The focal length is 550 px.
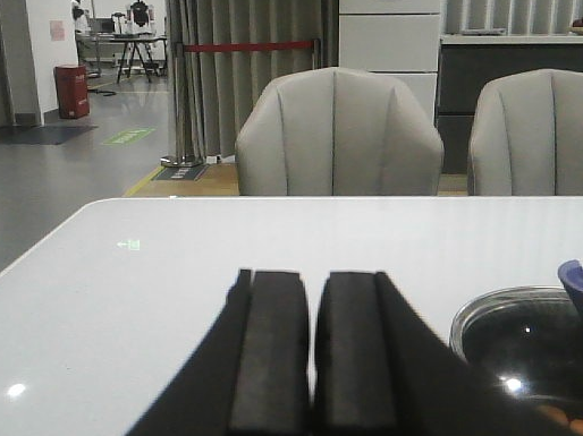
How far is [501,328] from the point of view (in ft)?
1.275

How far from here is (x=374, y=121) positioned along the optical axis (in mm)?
1315

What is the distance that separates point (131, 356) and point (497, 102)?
106.1cm

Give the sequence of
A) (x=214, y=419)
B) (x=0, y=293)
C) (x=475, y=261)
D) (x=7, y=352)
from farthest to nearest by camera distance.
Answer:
(x=475, y=261) > (x=0, y=293) > (x=7, y=352) > (x=214, y=419)

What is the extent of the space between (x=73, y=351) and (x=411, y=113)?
3.189ft

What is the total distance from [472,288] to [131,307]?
0.355 m

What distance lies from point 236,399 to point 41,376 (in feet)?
1.456

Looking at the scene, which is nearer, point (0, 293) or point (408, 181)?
point (0, 293)

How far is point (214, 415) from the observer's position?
73 millimetres

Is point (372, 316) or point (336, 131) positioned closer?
point (372, 316)

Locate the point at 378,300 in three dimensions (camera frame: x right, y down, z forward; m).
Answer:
(0.016, 0.015, 0.101)

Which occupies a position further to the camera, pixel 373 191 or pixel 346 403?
pixel 373 191

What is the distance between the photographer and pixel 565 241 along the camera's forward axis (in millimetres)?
720

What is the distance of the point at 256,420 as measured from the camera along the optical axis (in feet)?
0.248

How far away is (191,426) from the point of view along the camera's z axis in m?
0.070

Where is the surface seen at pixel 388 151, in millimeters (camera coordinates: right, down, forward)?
(230, -158, 1303)

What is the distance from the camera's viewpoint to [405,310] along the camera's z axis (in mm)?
96

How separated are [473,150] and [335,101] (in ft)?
1.171

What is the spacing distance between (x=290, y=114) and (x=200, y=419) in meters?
1.274

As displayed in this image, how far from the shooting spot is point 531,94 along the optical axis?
1293 mm

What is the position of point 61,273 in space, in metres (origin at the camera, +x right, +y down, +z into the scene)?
(-0.257, 0.061, 0.644)

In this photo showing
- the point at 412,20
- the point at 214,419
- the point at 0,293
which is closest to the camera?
the point at 214,419

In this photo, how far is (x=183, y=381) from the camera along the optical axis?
8.0 centimetres
